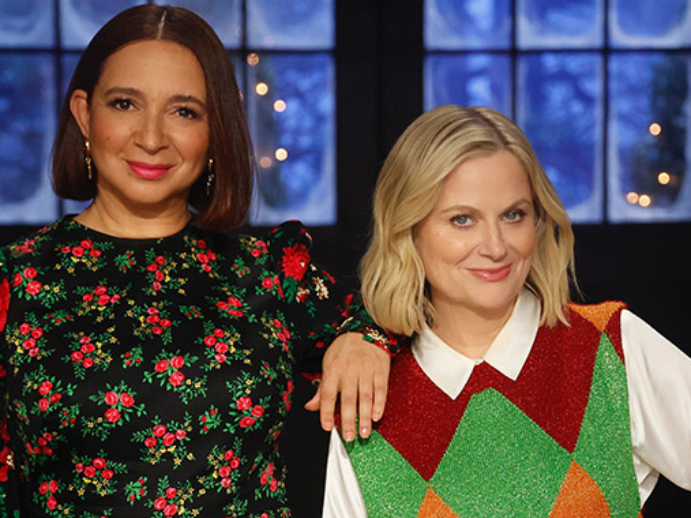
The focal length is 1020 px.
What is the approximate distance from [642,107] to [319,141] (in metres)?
1.09

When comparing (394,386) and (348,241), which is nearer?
(394,386)

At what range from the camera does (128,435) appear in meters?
1.57

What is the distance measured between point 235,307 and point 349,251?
1644 millimetres

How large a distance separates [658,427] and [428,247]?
0.47 m

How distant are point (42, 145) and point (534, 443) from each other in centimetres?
219

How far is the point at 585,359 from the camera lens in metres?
1.70

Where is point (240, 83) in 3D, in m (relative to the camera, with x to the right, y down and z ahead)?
(-0.34, -0.57, 3.31)

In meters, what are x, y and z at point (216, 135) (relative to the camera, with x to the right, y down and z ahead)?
(-0.22, -0.21, 1.70)

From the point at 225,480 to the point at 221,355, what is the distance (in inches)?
7.8

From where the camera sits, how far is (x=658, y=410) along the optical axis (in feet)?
5.36

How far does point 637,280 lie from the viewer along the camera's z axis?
11.1 feet

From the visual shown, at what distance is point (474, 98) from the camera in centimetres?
340

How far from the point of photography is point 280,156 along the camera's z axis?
3.38 meters

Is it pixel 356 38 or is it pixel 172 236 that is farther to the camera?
pixel 356 38

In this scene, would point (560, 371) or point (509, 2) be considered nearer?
point (560, 371)

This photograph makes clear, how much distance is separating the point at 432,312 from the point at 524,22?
6.19 feet

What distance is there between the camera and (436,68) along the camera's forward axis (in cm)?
336

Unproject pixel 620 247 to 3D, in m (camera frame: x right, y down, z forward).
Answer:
(0.92, -0.04, 3.41)

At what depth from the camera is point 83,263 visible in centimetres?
169

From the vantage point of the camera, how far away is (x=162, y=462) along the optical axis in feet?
5.18
